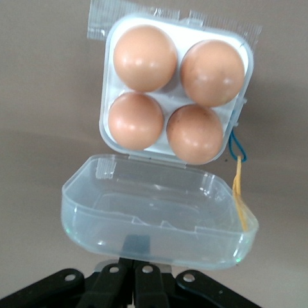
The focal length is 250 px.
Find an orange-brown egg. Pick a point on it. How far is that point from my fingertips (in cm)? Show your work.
Where the fingertips would meet: at (137, 250), depth ≈ 16.4 cm
Orange-brown egg: at (144, 56), depth ≈ 15.6 cm
Ahead = object depth - fingertip depth = 15.6 - 16.4 = -0.8 cm
Right of the fingertips ≈ 0.5 cm
Down from the fingertips ≈ -12.5 cm
Distance = sqrt(ahead^2 + right^2 + down^2) = sqrt((-0.8)^2 + 0.5^2 + (-12.5)^2) = 12.5 cm
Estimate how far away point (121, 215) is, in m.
0.140
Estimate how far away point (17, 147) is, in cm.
24.4
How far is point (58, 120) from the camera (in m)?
0.229
